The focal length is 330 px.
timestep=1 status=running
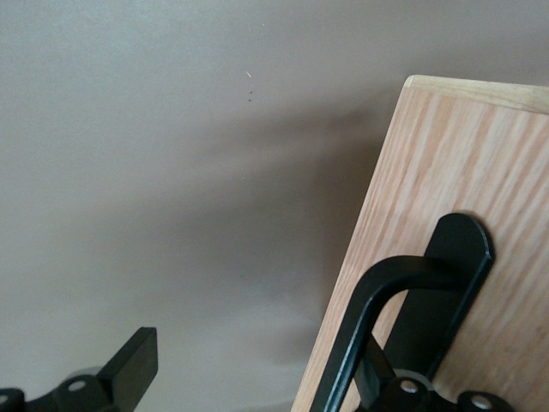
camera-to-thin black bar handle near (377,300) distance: 0.128 m
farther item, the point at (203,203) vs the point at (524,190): The point at (203,203)
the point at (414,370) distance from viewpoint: 0.144 m
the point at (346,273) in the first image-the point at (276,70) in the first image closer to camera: The point at (346,273) in the first image
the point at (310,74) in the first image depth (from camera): 0.323 m
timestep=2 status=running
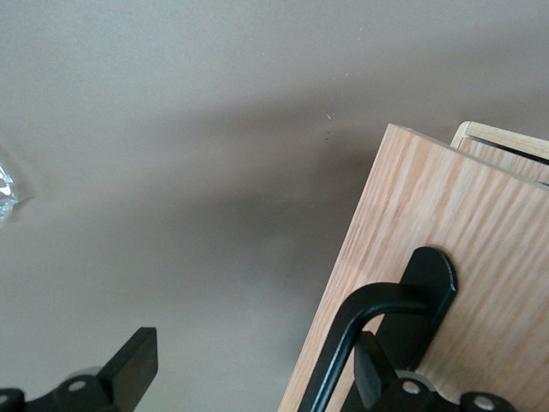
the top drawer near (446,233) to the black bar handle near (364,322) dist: 0.052 m
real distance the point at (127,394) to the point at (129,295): 0.309 m
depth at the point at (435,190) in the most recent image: 0.150 m
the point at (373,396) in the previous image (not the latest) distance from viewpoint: 0.112 m
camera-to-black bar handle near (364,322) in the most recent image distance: 0.139 m
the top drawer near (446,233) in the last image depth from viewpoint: 0.142 m
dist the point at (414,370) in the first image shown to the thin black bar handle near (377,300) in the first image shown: 0.044 m
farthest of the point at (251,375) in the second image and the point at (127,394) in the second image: The point at (251,375) in the second image
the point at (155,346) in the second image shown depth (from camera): 0.147 m
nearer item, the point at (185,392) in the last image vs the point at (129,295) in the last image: The point at (129,295) in the last image
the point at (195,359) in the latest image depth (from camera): 0.465 m
